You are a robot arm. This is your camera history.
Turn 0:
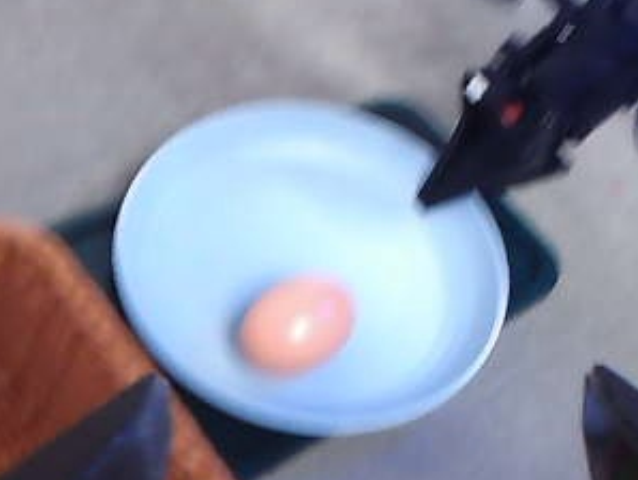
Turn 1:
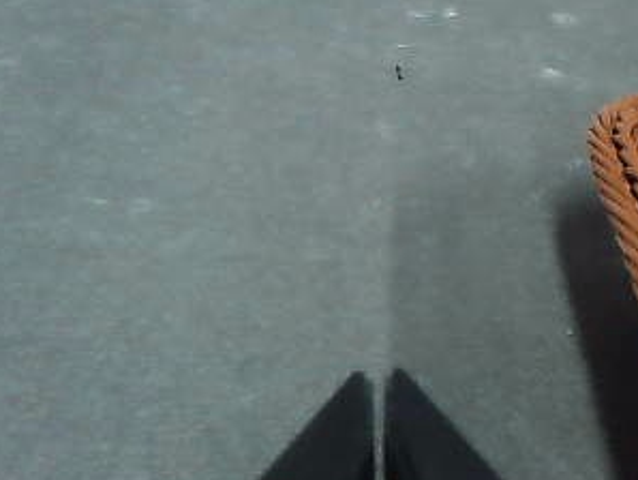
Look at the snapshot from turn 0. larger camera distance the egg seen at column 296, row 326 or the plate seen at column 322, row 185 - the plate
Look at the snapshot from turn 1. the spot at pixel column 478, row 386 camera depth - 12.1 inches
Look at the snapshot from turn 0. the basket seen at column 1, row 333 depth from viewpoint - 17.8 inches
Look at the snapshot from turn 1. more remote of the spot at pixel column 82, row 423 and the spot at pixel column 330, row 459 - the spot at pixel column 82, row 423
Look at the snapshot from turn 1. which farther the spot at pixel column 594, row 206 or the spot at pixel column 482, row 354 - the spot at pixel column 594, row 206
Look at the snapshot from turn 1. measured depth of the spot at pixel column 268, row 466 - 11.0 inches
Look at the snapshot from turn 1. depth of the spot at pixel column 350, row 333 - 12.8 inches
